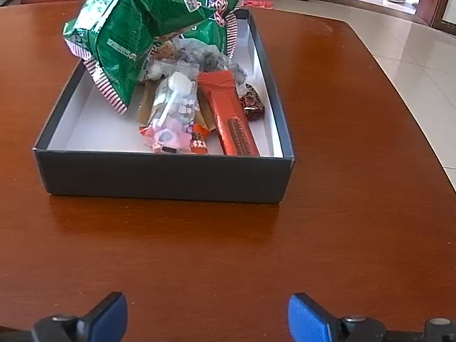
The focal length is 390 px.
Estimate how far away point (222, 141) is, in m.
0.30
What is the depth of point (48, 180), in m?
0.26
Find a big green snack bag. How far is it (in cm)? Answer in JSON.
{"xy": [133, 25], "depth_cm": 28.3}
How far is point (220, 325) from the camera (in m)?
0.21
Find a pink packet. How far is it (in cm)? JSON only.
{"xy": [170, 120], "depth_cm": 29.0}
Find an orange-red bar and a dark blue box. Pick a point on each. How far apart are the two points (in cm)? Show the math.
Orange-red bar: at (231, 114), depth ≈ 31.4 cm
Dark blue box: at (165, 179), depth ≈ 25.9 cm
Offset across the image ≈ 7.4 cm
Depth offset = 31.4 − 25.9 = 5.5 cm
Total distance = √(offset across the image² + depth offset²) = √(7.4² + 5.5²) = 9.2 cm
